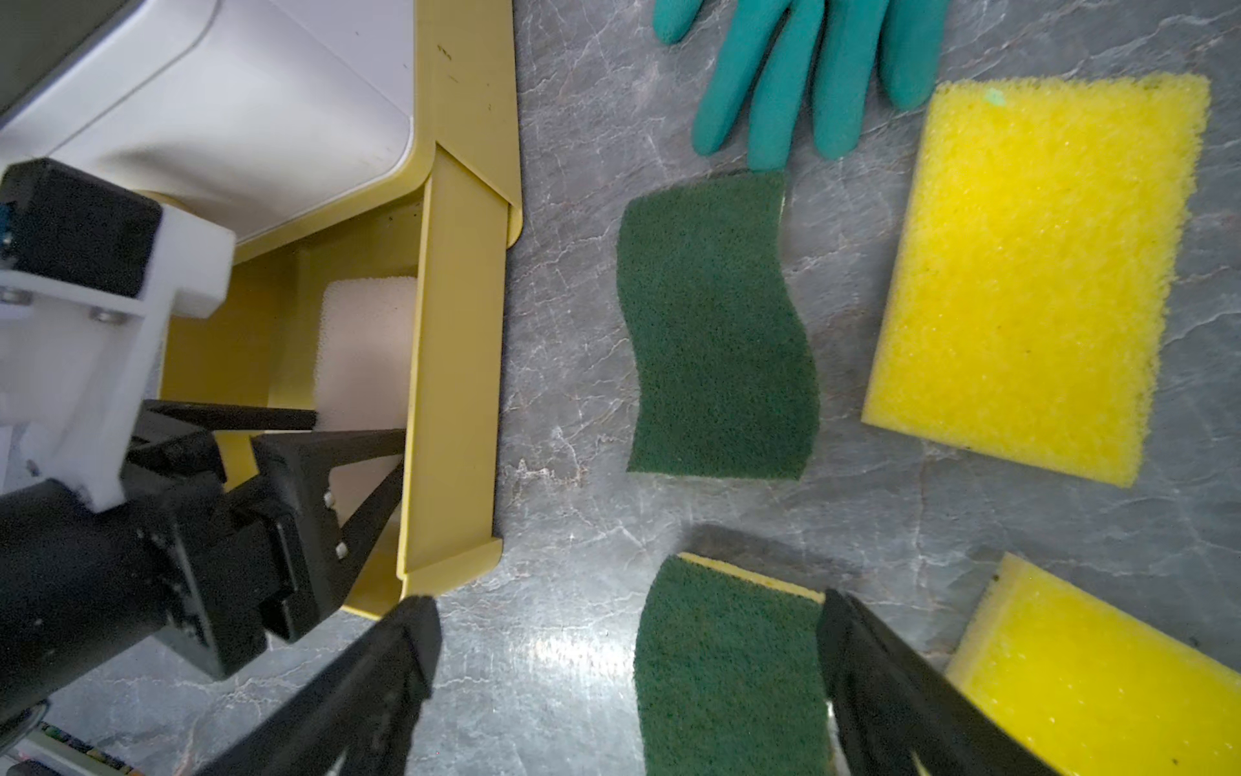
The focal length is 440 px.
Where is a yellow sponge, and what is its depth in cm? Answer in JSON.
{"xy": [1053, 182], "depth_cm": 13.9}
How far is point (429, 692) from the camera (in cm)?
9.5
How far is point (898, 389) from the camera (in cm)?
14.8
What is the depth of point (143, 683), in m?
0.315
